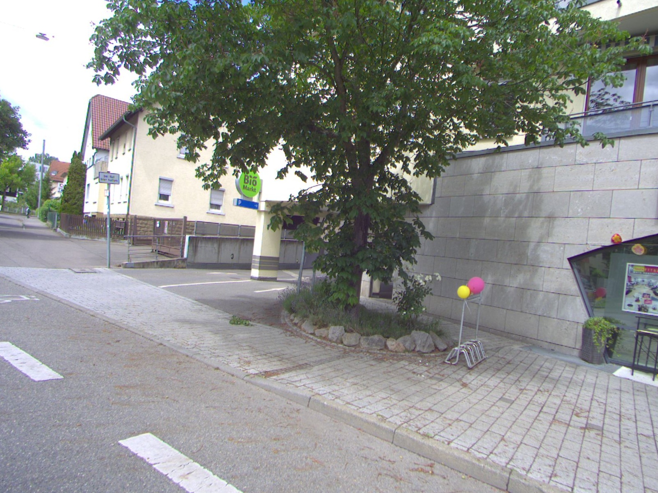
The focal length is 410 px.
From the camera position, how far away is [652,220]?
23.3 ft

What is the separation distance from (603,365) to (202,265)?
1429cm

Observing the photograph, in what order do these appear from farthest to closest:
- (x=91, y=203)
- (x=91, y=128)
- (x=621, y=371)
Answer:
(x=91, y=128), (x=91, y=203), (x=621, y=371)

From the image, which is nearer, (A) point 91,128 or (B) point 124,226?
(B) point 124,226

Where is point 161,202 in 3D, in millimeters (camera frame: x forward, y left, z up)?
(25906, 10463, 2628)

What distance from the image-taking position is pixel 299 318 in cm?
812

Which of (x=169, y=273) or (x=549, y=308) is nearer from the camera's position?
(x=549, y=308)

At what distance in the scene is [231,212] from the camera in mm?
28576

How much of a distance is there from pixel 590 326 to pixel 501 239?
266 centimetres

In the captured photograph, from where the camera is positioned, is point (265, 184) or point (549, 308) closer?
point (549, 308)

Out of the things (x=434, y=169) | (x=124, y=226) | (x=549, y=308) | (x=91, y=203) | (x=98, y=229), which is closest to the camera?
(x=434, y=169)

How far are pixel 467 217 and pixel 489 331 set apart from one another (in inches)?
109

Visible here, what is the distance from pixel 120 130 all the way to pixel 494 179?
28168mm

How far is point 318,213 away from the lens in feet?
22.7

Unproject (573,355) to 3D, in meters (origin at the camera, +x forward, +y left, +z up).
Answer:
(7.86, -4.87, -2.08)

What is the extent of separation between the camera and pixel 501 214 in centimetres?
936

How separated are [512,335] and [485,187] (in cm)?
343

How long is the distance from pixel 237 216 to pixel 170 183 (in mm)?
4830

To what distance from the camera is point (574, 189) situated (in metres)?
8.15

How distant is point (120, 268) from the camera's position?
13431 millimetres

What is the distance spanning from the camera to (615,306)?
7.55 m

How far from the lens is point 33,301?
7493 millimetres

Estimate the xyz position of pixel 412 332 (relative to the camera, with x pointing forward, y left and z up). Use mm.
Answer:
(7437, -1556, -1548)
